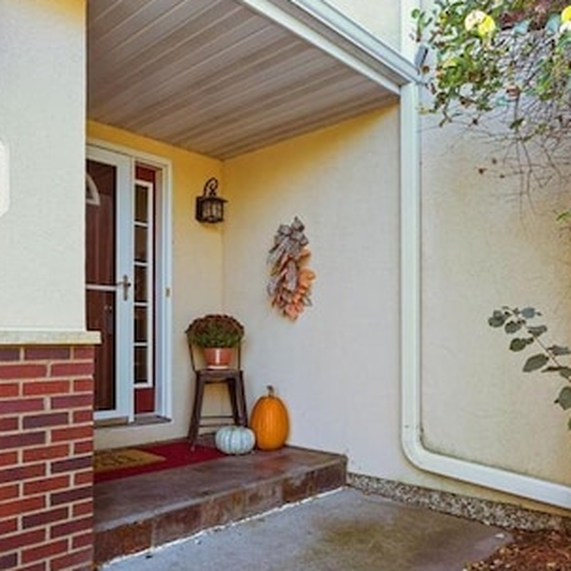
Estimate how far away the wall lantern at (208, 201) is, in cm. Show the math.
Edges: (212, 177), (209, 224)
Real size ≈ 38.6 cm
Size in the image = √((212 − 209)² + (224 − 177)²) = 47 px
Focal length ≈ 540 px
Depth = focal length × real size / size in the image = 540 × 38.6 / 47 = 443.5 cm
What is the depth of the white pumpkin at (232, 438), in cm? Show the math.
Edges: (214, 440), (255, 440)
Real size ≈ 28.9 cm
Size in the image = 255 − 214 = 41 px
Depth = focal length × real size / size in the image = 540 × 28.9 / 41 = 380.6 cm
